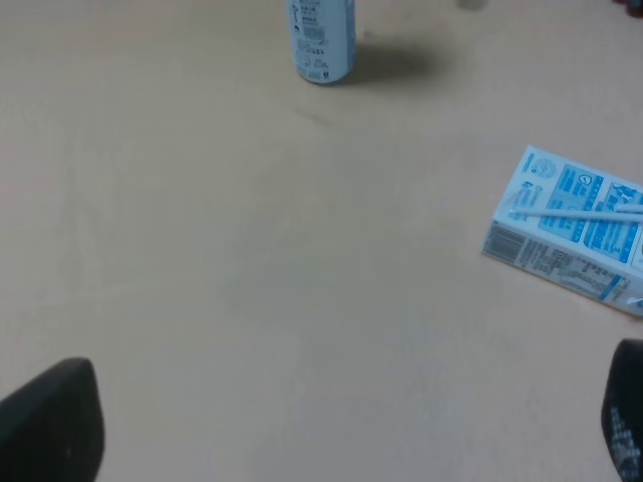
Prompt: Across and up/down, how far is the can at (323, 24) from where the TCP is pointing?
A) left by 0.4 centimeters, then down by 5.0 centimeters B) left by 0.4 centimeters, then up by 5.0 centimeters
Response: B

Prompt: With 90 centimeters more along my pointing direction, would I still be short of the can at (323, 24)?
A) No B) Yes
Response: A

